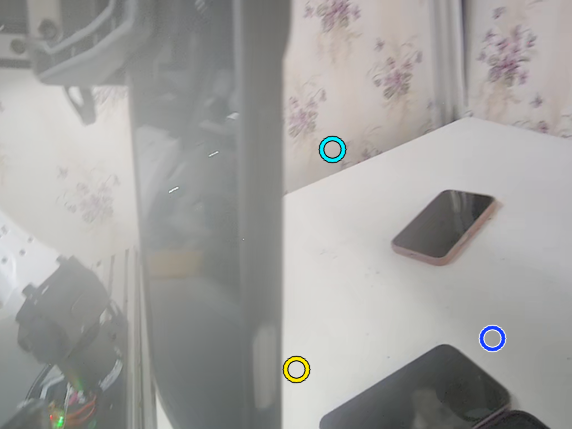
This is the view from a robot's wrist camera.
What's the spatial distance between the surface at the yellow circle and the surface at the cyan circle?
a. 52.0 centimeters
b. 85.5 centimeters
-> a.
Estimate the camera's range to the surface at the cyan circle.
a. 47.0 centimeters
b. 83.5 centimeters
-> b.
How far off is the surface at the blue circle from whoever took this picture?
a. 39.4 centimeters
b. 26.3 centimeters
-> a.
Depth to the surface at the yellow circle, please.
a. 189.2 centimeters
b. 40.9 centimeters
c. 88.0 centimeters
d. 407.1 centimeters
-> b.
